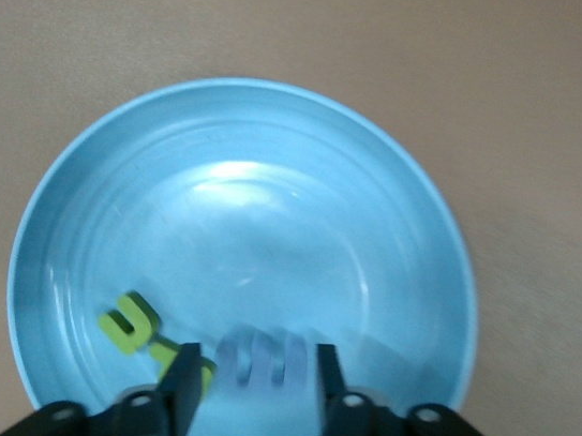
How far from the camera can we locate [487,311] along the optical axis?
0.644 ft

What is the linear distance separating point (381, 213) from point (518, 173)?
2.66 inches

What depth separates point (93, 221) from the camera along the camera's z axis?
0.632ft

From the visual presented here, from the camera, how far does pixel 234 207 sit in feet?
0.64

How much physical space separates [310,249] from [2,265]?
0.16 metres

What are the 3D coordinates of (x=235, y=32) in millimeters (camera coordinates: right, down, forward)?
(-26, -86, 193)

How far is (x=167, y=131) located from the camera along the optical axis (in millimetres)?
183

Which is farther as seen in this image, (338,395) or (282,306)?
(282,306)

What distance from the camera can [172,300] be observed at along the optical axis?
7.81 inches

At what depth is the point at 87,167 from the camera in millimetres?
184

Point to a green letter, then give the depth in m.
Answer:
(130, 325), 0.199 m

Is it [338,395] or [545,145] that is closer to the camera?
[338,395]

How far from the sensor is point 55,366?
7.62 inches

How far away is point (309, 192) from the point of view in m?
0.19

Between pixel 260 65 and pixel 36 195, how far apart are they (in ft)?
0.38

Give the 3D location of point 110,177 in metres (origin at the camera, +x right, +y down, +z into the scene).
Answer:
(-0.083, -0.019, 0.188)

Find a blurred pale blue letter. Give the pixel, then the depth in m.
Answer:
[264, 357], 0.172 m

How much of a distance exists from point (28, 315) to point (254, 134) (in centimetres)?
13.3

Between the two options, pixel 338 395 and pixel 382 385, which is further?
pixel 382 385
